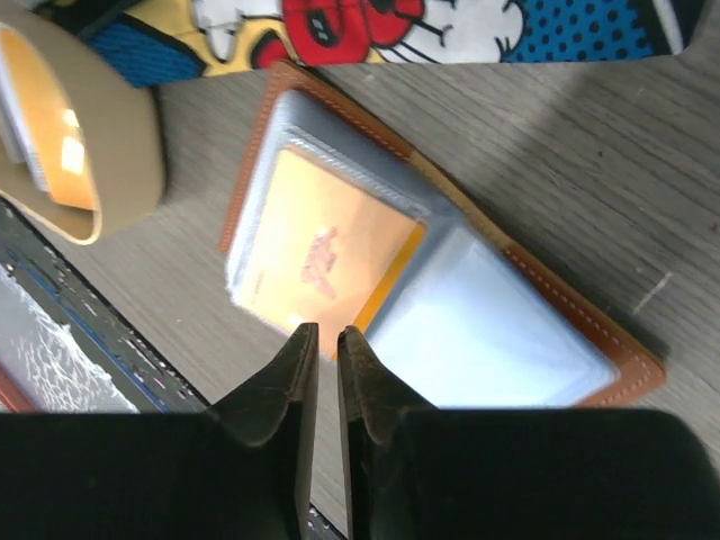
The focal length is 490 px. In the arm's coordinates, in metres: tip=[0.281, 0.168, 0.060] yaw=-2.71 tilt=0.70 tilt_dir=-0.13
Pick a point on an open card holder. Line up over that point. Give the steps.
Open card holder: at (477, 338)
Where the gripper would land: (378, 290)
Offset right in the picture ~ 0.036 m
Offset up in the picture ~ -0.008 m
Picture right, in the arm's axes = (cos(yaw), sin(yaw)) = (cos(-2.71), sin(-2.71)) = (-0.908, -0.418)
Picture up, in the arm's axes = (-sin(yaw), cos(yaw)) = (0.418, -0.908)
Move = offset right * picture right + offset up * picture up = 0.036 * (-0.908, -0.418) + (-0.008) * (0.418, -0.908) = (-0.036, -0.008) m
New position = tip + move = (0.281, 0.168) + (-0.036, -0.008) = (0.245, 0.160) m
Length of the move = sqrt((-0.036)**2 + (-0.008)**2) = 0.037 m
Lined up before moving (within 0.02 m)? 0.037 >= 0.02, so no
